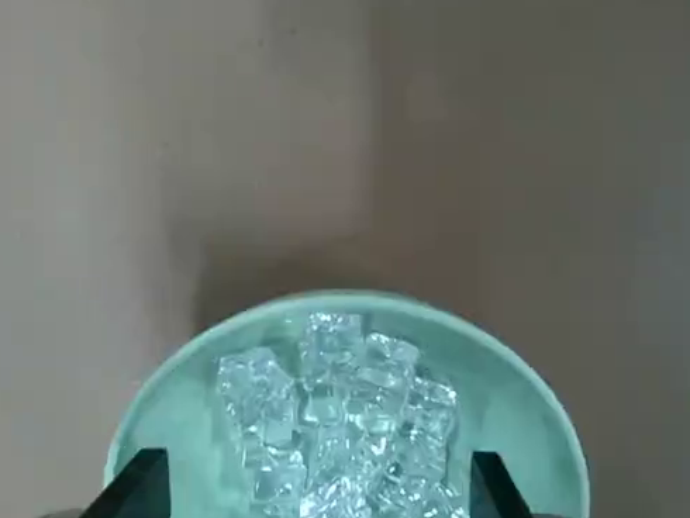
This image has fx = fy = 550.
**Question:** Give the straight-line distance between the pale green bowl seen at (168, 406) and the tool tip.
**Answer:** 1.9 inches

